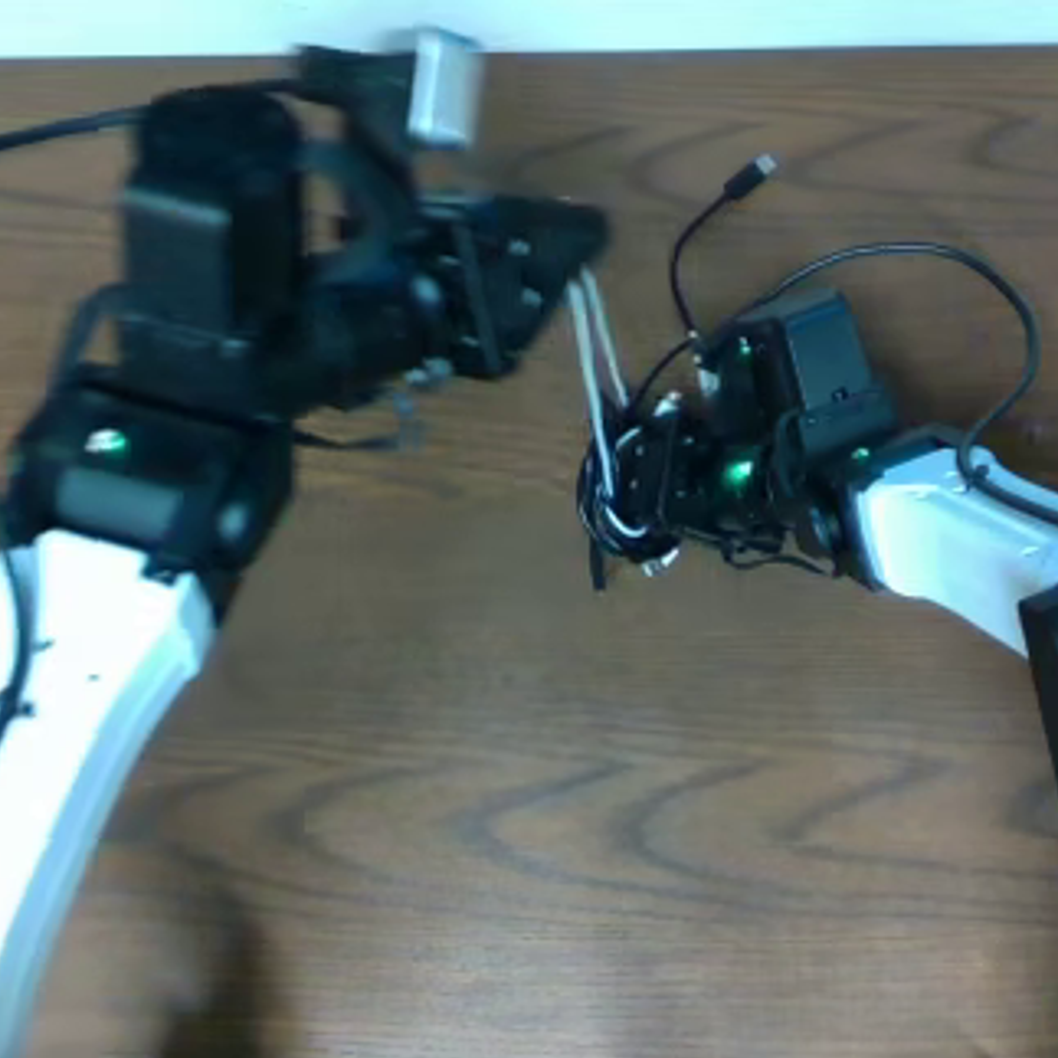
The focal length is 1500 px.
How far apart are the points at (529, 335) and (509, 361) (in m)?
0.04
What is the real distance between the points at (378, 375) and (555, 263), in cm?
10.4
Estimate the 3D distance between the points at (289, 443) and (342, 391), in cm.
5.4
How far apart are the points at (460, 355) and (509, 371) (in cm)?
2.5
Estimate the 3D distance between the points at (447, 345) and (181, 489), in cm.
14.8
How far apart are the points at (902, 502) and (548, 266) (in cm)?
18.8
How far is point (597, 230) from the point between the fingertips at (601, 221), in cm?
1.0
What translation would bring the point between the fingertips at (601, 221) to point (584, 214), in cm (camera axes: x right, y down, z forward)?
-0.8, 0.1, -1.5
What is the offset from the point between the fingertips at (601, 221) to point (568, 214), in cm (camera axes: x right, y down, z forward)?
-1.5, 0.3, -2.2
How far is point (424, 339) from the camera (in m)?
0.58
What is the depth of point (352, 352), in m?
0.56
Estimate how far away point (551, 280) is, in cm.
62.3
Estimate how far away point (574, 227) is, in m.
0.64
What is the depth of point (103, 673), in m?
0.46
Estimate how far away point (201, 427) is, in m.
0.50
